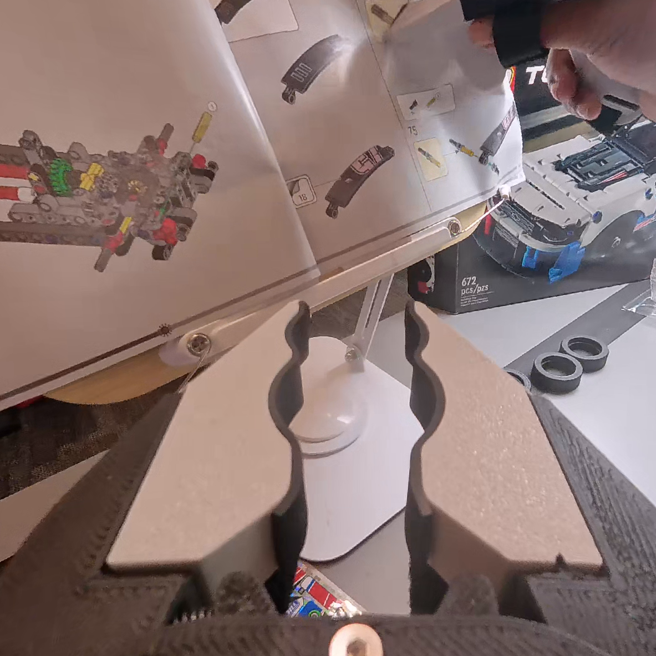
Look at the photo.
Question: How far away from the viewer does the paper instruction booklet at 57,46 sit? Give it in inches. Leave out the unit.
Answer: 7.9

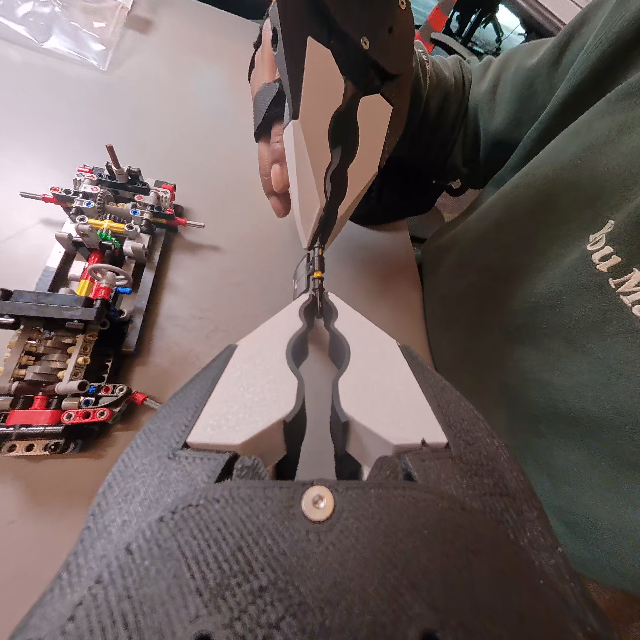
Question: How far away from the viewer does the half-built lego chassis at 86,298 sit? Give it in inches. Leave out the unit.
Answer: 6.5

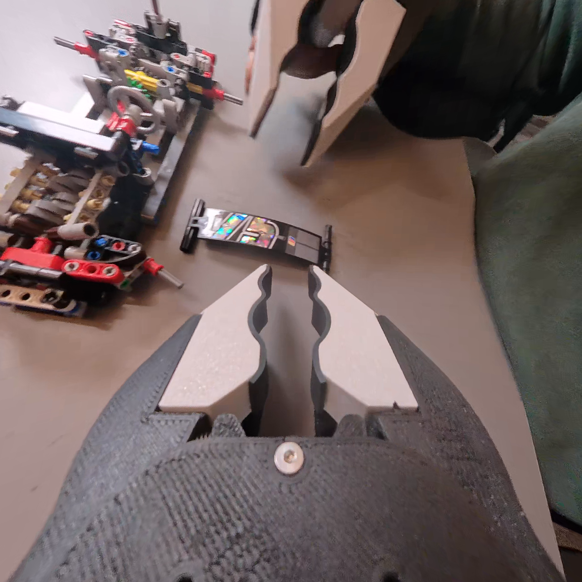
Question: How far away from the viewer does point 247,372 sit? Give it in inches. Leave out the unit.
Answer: 2.8

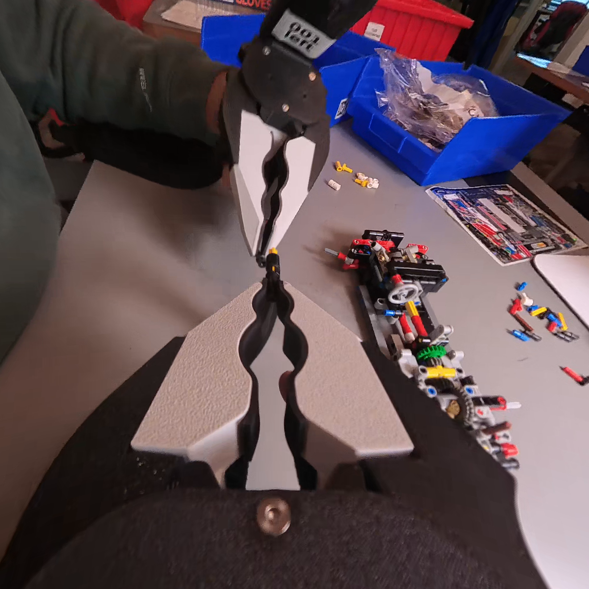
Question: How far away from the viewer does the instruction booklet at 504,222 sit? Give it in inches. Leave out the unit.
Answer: 18.3

